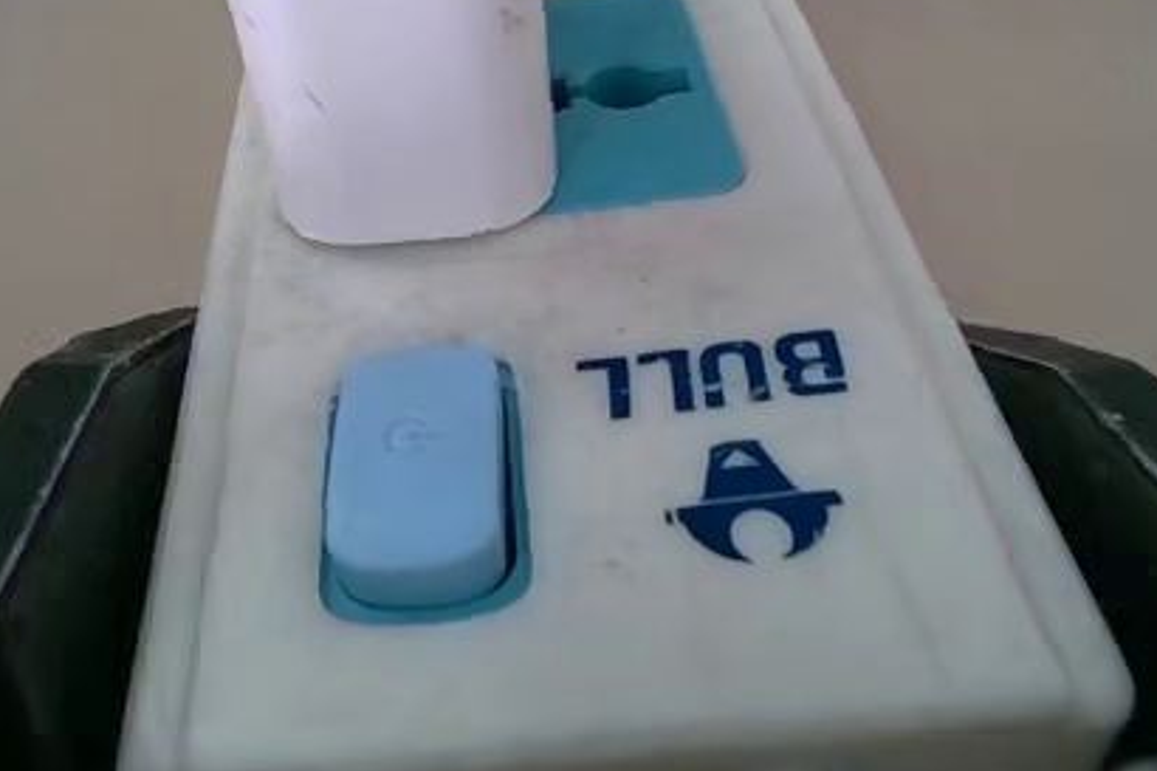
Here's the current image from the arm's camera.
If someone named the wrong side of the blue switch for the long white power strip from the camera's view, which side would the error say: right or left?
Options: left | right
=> left
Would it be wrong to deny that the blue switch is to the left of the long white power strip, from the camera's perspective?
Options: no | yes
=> yes
